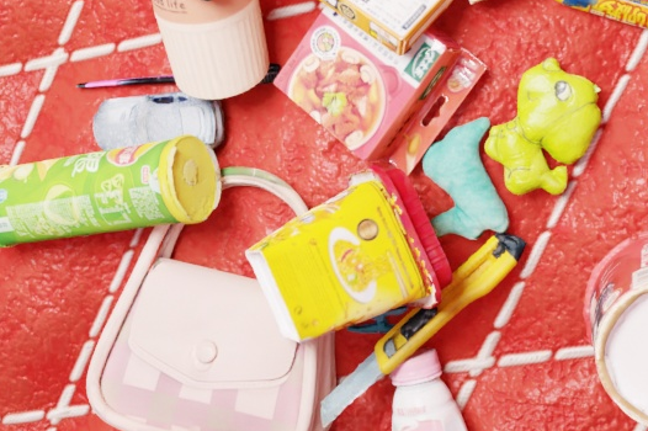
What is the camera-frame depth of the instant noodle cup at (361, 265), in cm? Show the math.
Edge pixels: (266, 298), (429, 223)
Real span parallel to the image plane ≈ 13.7 cm
Span in pixels = √((429 - 266)² + (298 - 223)²) = 179 px
Focal length ≈ 1130 px
Depth = focal length × real span / span in pixels = 1130 × 13.7 / 179 = 86.5 cm
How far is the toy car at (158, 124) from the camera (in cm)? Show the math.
Edge pixels: (93, 121), (224, 120)
Real span parallel to the image plane ≈ 11.1 cm
Span in pixels = √((224 - 93)² + (121 - 120)²) = 131 px
Depth = focal length × real span / span in pixels = 1130 × 11.1 / 131 = 95.7 cm
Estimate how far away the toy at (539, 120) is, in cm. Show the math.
Edge pixels: (579, 75), (510, 192)
Real span parallel to the image plane ≈ 10.5 cm
Span in pixels = √((579 - 510)² + (192 - 75)²) = 136 px
Depth = focal length × real span / span in pixels = 1130 × 10.5 / 136 = 87.2 cm
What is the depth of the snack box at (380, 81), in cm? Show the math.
Edge pixels: (306, 32), (444, 128)
Real span parallel to the image plane ≈ 13.3 cm
Span in pixels = √((444 - 306)² + (128 - 32)²) = 168 px
Depth = focal length × real span / span in pixels = 1130 × 13.3 / 168 = 89.5 cm
